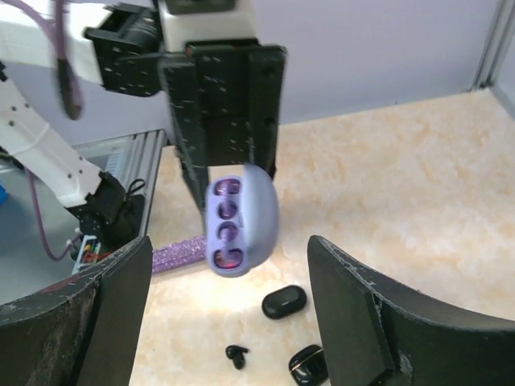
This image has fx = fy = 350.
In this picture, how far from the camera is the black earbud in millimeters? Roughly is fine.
476 mm
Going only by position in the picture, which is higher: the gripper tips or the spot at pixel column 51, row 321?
the gripper tips
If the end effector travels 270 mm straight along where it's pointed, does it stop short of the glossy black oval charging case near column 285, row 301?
no
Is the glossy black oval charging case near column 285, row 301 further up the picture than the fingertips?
no
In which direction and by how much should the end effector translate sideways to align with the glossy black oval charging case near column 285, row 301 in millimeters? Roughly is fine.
right 69 mm
